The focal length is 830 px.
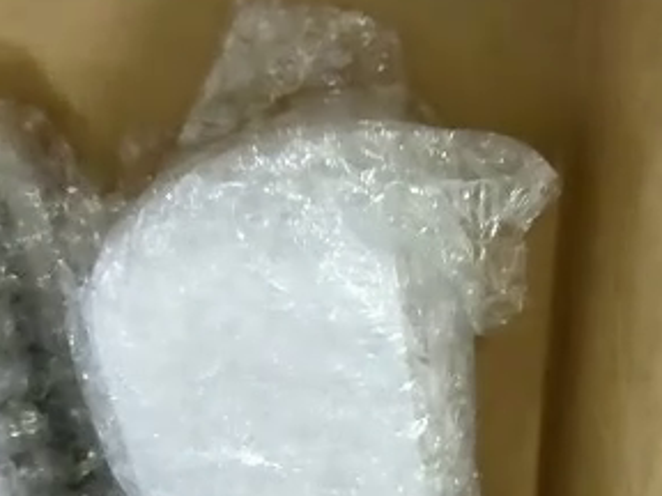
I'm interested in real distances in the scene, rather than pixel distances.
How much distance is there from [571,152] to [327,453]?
3.77 inches

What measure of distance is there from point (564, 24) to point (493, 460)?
11.0cm

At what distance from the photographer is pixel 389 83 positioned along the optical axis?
0.573ft

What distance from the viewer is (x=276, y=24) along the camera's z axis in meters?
0.172

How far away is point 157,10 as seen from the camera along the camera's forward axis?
17.5 centimetres

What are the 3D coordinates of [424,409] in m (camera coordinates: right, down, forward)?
(0.013, 0.022, 0.115)

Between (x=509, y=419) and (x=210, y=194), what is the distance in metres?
0.125

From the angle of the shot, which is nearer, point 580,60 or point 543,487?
point 580,60

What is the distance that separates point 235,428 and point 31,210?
5.2 cm

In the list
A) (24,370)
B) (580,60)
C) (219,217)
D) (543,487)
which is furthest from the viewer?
(543,487)

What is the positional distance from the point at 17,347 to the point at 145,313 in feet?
0.111

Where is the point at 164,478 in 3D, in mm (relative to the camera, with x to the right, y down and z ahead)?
(-25, 35, 122)

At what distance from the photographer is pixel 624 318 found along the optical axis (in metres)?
0.145

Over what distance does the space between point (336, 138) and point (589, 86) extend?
0.269 ft

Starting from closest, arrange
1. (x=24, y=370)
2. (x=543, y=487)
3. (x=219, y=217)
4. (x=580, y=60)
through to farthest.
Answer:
(x=219, y=217) → (x=24, y=370) → (x=580, y=60) → (x=543, y=487)

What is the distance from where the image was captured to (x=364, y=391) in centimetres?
11.4

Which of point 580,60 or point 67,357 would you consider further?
point 580,60

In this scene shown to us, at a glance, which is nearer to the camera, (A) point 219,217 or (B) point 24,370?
(A) point 219,217

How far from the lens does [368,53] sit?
0.172 meters

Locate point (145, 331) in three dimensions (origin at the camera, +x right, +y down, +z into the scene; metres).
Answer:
(-0.026, 0.011, 0.113)

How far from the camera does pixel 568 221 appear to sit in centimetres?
18.6

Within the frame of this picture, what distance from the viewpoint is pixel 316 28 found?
0.171 m

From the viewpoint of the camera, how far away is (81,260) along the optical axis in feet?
0.470
